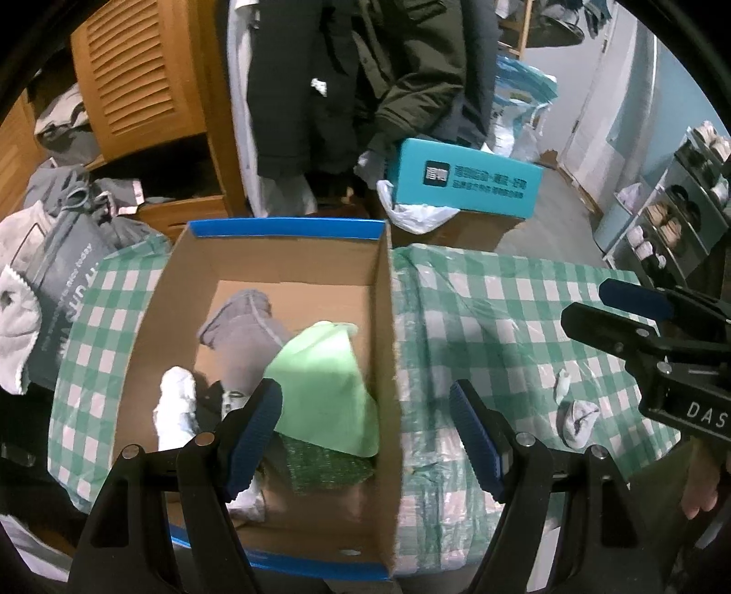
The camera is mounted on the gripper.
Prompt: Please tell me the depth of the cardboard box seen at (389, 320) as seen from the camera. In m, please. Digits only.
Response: 0.228

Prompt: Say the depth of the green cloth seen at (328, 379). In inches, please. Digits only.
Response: 9.4

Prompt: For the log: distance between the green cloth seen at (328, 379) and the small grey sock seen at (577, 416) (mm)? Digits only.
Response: 310

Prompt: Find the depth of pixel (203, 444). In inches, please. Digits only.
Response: 2.6

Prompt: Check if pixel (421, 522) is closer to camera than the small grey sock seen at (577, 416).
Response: yep

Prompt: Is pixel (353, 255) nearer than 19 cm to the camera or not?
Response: nope

